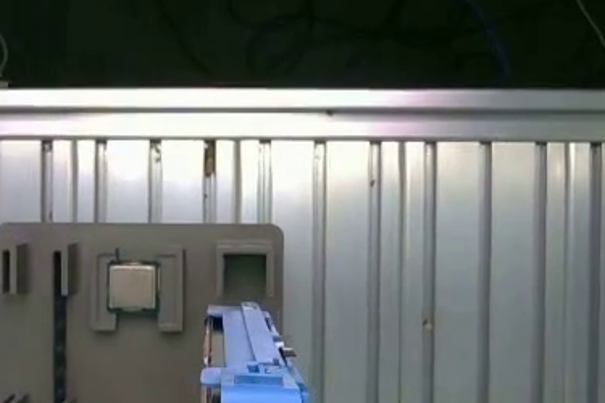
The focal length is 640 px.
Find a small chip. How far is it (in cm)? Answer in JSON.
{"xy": [131, 287], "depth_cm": 44.7}
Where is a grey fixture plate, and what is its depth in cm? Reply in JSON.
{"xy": [134, 386], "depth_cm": 46.0}
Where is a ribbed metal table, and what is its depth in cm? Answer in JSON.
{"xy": [507, 303], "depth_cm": 46.0}
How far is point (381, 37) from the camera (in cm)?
128.0
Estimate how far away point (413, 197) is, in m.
0.46
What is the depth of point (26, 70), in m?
1.32
